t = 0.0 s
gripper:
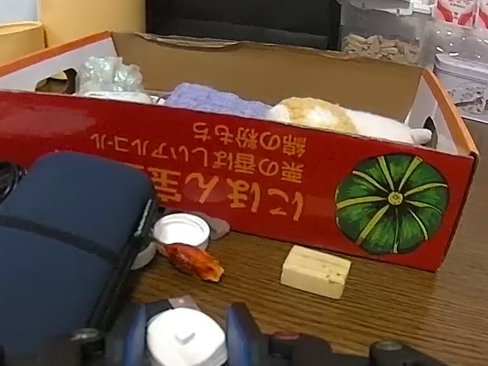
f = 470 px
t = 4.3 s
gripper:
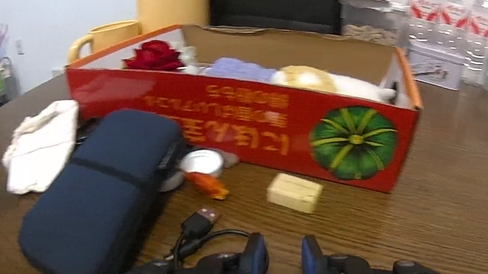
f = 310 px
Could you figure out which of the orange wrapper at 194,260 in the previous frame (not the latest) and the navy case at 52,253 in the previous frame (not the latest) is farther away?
The orange wrapper.
